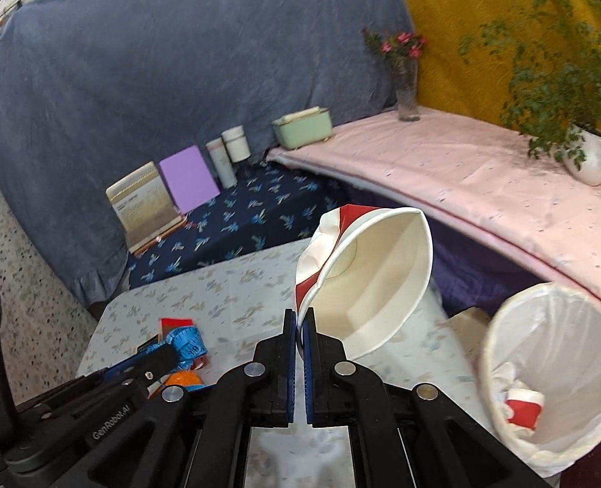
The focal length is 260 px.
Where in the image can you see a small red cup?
(523, 407)

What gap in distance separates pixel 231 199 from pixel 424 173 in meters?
0.610

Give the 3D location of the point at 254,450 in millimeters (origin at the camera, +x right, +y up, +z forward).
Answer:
(-49, -220, 215)

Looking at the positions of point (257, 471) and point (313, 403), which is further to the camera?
point (257, 471)

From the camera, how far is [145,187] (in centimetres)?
80.9

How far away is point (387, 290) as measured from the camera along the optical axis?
0.512 feet

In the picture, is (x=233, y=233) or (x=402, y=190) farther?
(x=233, y=233)

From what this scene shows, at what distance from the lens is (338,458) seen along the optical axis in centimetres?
19.0

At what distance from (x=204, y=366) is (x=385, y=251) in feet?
0.991

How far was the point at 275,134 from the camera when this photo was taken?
0.949 metres

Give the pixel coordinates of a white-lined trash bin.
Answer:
[553,371]

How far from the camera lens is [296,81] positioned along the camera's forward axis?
90.2cm

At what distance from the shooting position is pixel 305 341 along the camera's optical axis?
0.326ft

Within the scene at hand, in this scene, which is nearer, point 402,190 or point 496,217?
point 496,217

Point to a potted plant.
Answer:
[587, 154]

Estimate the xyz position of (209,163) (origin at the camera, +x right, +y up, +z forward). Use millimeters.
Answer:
(-347, 311, 932)

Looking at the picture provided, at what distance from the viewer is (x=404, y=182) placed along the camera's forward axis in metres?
0.500

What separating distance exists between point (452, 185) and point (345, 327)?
0.420m

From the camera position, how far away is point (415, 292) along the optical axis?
0.143 meters

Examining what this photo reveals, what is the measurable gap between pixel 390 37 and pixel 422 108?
1.278 ft
